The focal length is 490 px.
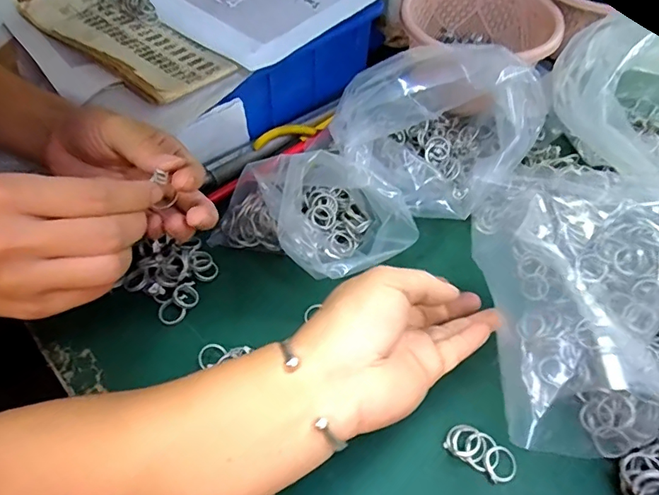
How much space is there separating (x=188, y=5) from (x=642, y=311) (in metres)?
0.437

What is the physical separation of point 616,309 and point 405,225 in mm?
155

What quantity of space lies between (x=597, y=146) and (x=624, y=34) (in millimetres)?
84

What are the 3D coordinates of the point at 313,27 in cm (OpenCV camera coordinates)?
(-1.4, -18.9, 42.5)

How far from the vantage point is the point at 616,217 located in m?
0.365

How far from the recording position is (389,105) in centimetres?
38.8

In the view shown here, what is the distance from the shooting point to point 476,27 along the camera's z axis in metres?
0.537

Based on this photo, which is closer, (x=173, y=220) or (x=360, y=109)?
(x=173, y=220)

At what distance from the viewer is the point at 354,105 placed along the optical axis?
391mm

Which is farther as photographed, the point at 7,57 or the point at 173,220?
the point at 7,57

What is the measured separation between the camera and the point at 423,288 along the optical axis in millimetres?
273

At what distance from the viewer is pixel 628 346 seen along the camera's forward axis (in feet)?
1.071

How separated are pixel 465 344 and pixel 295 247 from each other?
12.8 centimetres

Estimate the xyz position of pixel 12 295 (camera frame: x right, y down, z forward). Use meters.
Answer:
(-0.150, 0.023, 0.233)

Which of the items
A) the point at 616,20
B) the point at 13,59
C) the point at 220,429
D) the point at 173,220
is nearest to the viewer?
the point at 220,429

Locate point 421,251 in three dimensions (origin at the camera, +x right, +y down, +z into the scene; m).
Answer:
(0.076, 0.003, 0.413)

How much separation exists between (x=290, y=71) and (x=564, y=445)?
1.209 feet

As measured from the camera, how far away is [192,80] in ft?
1.223

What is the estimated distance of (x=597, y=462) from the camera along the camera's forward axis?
1.025ft

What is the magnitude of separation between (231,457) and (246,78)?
0.298 metres

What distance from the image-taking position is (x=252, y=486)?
225mm

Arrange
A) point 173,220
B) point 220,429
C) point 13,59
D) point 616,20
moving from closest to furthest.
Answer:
1. point 220,429
2. point 173,220
3. point 616,20
4. point 13,59

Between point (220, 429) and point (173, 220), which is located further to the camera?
point (173, 220)
